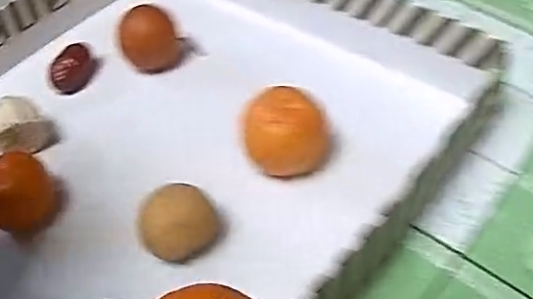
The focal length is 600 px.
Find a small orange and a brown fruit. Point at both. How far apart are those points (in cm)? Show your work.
Small orange: pixel (19, 195), depth ≈ 22.4 cm
Brown fruit: pixel (149, 41), depth ≈ 27.7 cm
Gap across the image ≈ 8.3 cm
Depth gap = 27.7 - 22.4 = 5.3 cm
Distance = √(gap across the image² + depth gap²) = √(8.3² + 5.3²) = 9.8 cm
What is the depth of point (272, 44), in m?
0.291
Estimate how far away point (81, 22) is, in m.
0.333
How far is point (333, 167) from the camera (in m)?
0.233
